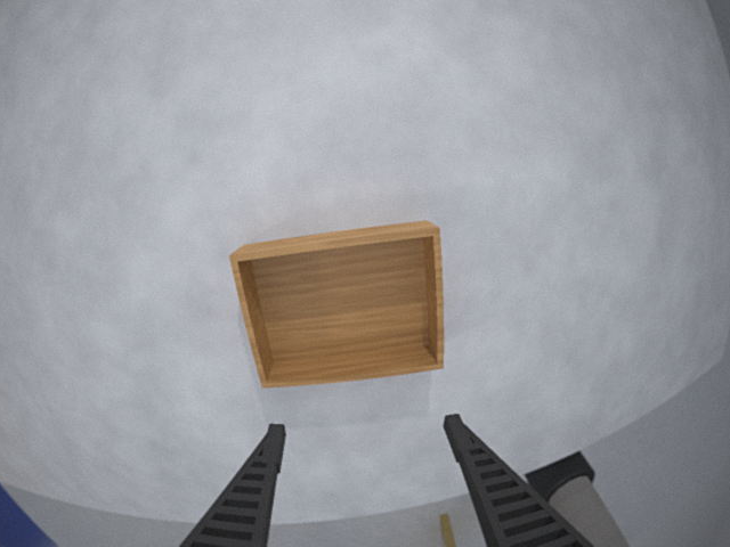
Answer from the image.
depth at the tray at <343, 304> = 259 mm
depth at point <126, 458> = 307 mm
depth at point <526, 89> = 222 mm
